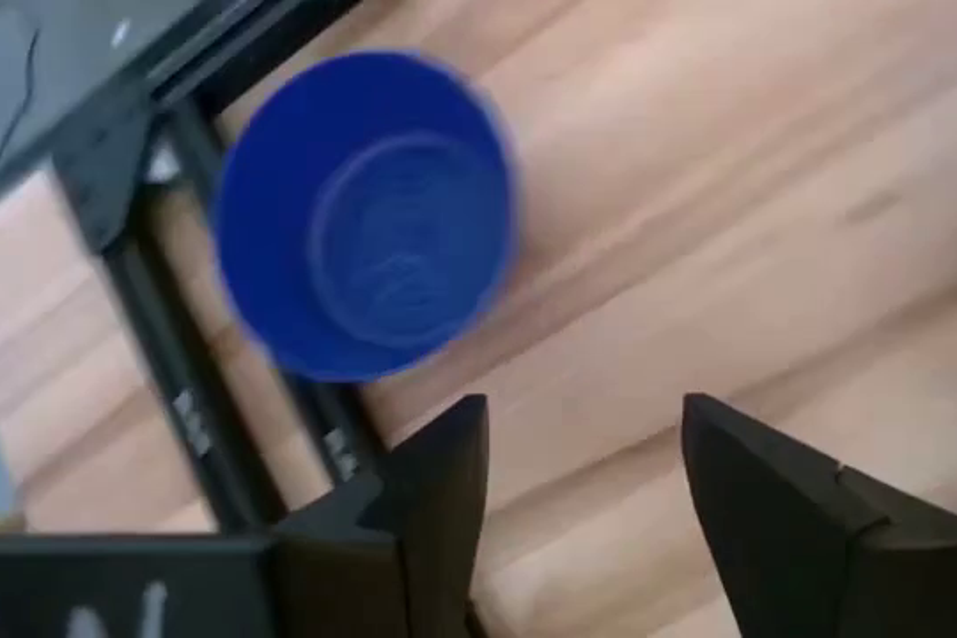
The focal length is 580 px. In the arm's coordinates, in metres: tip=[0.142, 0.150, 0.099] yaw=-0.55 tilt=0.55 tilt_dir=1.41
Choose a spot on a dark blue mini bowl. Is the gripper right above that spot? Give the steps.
Dark blue mini bowl: pixel (360, 211)
Spot straight below the gripper: (633, 421)
Gap right in the picture: about -0.113 m
Gap up in the picture: about 0.088 m
Picture right, in the arm's axes = (cos(yaw), sin(yaw)) = (cos(-0.55), sin(-0.55)) = (0.853, -0.523)
Picture up, in the arm's axes = (-sin(yaw), cos(yaw)) = (0.523, 0.853)
Move = gap right * picture right + gap up * picture up = -0.113 * (0.853, -0.523) + 0.088 * (0.523, 0.853) = (-0.050, 0.134) m
Goal = tip + move = (0.142, 0.150) + (-0.050, 0.134) = (0.092, 0.284) m
Distance to move = sqrt((-0.050)^2 + 0.134^2) = 0.143 m
Lined up (within 0.02 m)? 0.143 >= 0.02, so no
